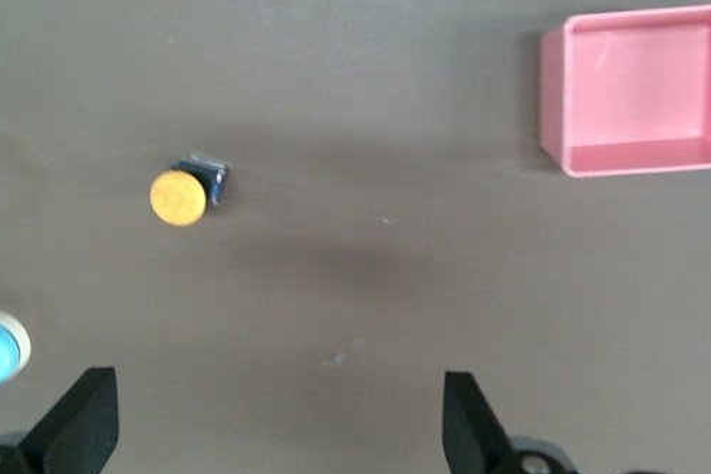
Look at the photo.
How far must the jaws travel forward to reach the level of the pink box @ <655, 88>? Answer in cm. 28 cm.
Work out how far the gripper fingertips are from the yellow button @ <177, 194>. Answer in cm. 25 cm.
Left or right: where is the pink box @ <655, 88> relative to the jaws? Right.
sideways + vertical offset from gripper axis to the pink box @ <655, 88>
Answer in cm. Right by 28 cm and up by 10 cm.
